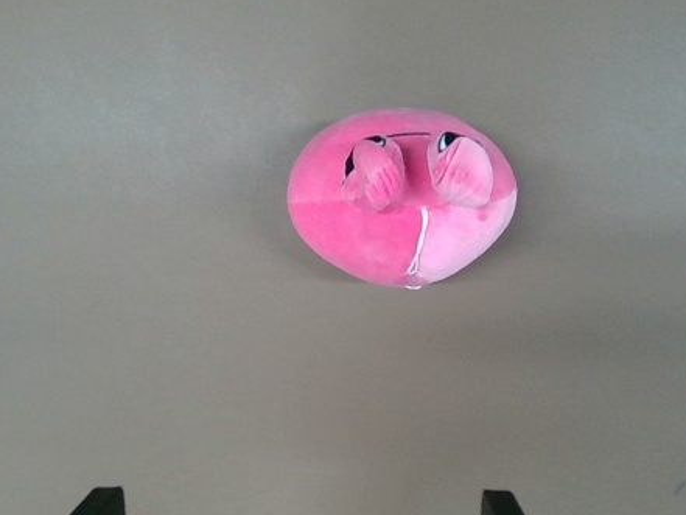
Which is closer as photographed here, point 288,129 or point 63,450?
point 288,129

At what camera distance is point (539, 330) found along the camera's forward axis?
1.981 ft

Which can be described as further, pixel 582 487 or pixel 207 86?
pixel 582 487

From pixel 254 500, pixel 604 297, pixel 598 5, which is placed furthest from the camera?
pixel 254 500

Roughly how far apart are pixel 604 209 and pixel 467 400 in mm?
233

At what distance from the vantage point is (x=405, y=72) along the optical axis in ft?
1.890

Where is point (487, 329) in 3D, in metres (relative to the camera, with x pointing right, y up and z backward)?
(0.146, -0.073, -0.606)

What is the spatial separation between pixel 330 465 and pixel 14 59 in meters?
0.516

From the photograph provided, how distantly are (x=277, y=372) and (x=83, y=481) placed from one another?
25.7 cm

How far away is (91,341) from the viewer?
62.8cm

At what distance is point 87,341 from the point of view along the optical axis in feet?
2.060

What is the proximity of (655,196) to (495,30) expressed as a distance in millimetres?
219

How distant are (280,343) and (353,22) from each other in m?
0.318

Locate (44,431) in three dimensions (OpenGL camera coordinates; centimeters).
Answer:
(-32.7, -19.1, -64.4)

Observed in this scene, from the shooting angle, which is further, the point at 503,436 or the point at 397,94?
the point at 503,436

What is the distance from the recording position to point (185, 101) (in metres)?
0.589

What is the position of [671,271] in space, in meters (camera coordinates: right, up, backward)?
(0.322, -0.014, -0.589)

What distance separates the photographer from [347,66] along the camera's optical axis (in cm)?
57.8

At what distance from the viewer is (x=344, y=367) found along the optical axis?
61.9 cm

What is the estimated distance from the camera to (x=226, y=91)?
58.6 centimetres

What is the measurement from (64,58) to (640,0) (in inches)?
21.19

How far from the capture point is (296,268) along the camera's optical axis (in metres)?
0.607

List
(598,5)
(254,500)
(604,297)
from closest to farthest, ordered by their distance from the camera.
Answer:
(598,5) < (604,297) < (254,500)
